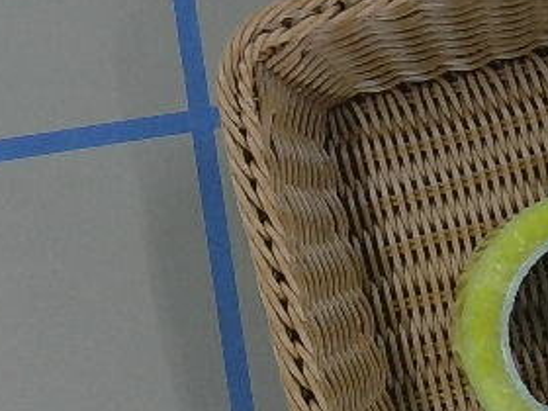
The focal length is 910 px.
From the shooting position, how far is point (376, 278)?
395 mm

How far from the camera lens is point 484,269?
34.1cm

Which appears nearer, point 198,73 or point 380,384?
point 380,384

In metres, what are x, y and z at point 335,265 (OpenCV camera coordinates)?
(0.026, 0.025, 0.382)

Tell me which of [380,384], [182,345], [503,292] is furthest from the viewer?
[182,345]

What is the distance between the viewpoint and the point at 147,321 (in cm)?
41.8

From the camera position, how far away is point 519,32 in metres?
0.381

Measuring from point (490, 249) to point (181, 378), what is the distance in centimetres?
15.6

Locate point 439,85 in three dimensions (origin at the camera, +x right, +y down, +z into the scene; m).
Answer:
(0.073, -0.054, 0.398)

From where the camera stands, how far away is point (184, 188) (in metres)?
0.421

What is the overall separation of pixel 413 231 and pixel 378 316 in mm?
40

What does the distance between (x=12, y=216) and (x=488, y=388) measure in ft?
0.749

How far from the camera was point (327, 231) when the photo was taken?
0.383 m

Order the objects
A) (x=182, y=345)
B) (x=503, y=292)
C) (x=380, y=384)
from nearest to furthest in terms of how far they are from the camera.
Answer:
(x=503, y=292) < (x=380, y=384) < (x=182, y=345)

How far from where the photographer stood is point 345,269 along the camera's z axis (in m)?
0.388

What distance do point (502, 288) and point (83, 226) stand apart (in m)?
0.194

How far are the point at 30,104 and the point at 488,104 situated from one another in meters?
0.209

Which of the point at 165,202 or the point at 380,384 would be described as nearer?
the point at 380,384

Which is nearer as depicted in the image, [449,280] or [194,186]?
[449,280]

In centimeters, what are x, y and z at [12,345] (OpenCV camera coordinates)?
(-11.6, 6.3, 42.5)

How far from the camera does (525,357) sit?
386mm

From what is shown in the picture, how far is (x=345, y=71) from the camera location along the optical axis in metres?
0.385

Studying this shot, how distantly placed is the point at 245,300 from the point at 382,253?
0.218ft
